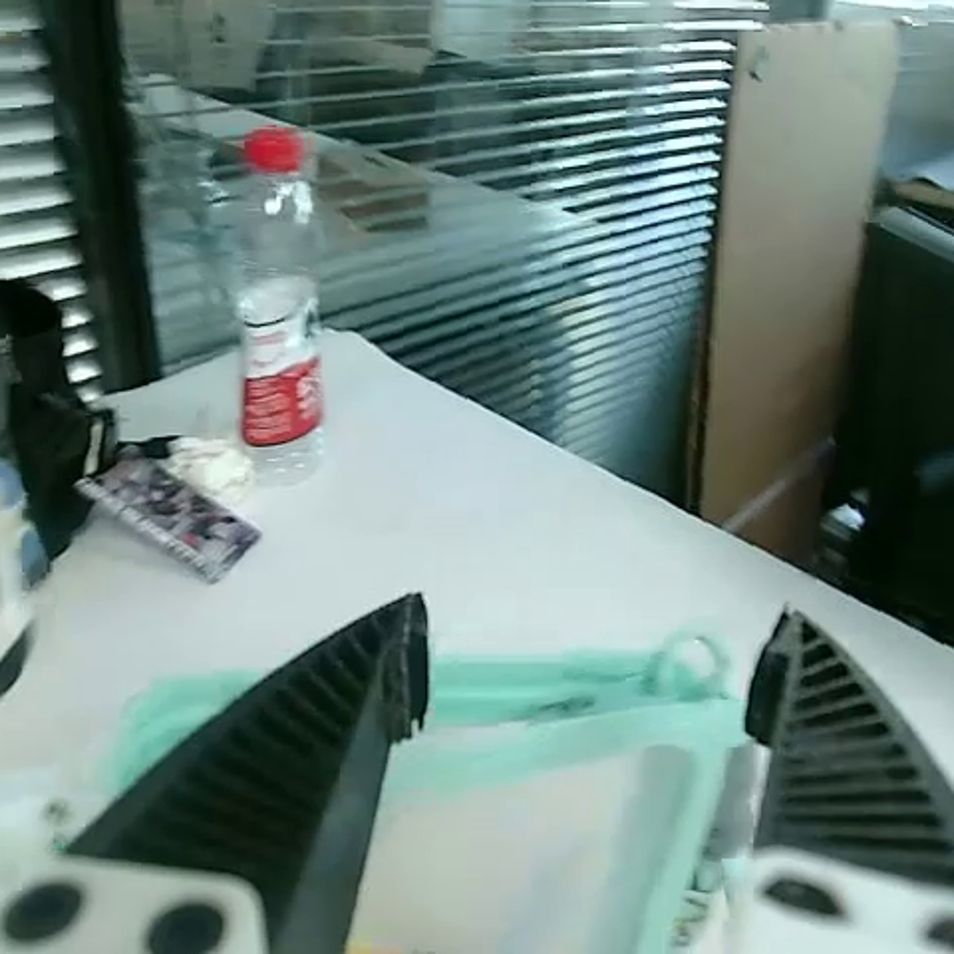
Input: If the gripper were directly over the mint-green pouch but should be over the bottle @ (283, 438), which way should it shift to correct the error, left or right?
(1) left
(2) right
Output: (1)
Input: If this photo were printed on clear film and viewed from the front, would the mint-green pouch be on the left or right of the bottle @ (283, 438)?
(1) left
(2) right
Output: (2)
